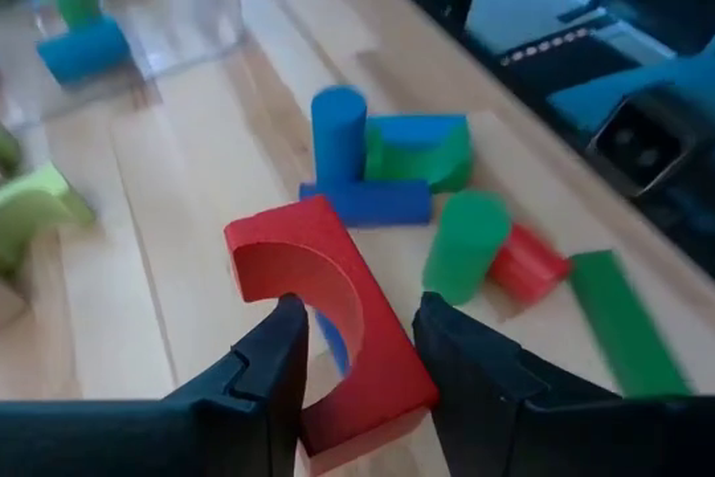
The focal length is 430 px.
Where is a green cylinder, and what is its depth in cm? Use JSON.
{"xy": [476, 224], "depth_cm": 18.1}
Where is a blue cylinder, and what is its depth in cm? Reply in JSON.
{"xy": [339, 110], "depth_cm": 22.1}
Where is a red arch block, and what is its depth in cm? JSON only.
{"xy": [295, 256], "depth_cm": 11.0}
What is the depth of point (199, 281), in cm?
24.0
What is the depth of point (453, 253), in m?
0.19
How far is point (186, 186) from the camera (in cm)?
27.8
